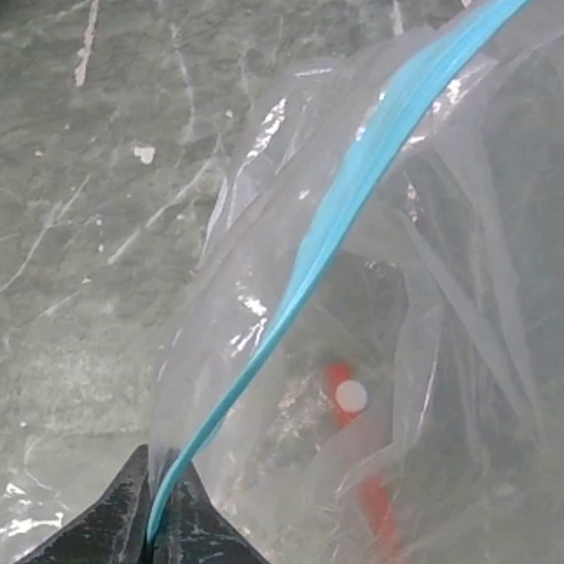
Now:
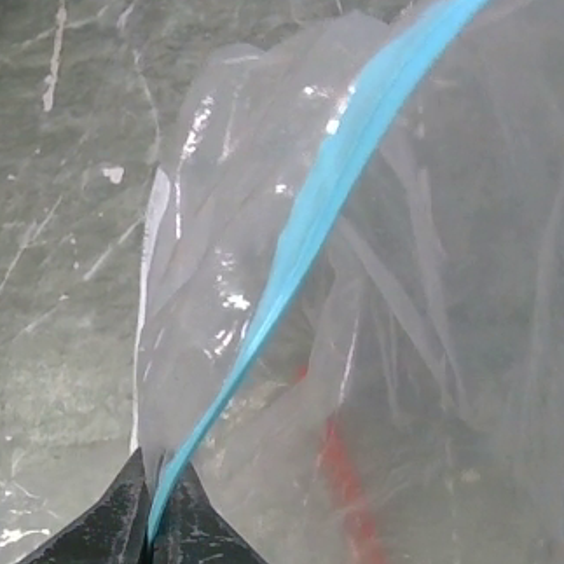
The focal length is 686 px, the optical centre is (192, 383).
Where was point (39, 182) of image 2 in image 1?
[67, 159]
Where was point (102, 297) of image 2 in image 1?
[126, 282]
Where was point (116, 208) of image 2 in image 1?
[145, 190]
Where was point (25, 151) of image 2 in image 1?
[54, 126]
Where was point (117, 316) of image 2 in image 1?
[141, 303]
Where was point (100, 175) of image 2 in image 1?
[130, 154]
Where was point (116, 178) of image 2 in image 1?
[146, 158]
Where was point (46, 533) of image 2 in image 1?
[55, 526]
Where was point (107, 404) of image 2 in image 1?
[126, 394]
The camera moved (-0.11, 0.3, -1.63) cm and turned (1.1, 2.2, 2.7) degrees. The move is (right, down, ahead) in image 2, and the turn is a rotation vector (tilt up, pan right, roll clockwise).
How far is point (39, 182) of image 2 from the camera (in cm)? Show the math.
Same point in image 1: (67, 159)
Lens distortion: small
With the camera's turn undone = (67, 159) rotated by (-1.1, -2.2, -2.7) degrees = (30, 178)
Shift in x = 30 - 39 = -9 px, too small to triangulate
Depth by eye ≈ 40.9 cm
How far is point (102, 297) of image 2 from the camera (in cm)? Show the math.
Same point in image 1: (126, 282)
Lens distortion: small
With the camera's turn undone = (126, 282) rotated by (-1.1, -2.2, -2.7) degrees = (95, 299)
Shift in x = 95 - 102 = -7 px, too small to triangulate
Depth by eye ≈ 38.3 cm
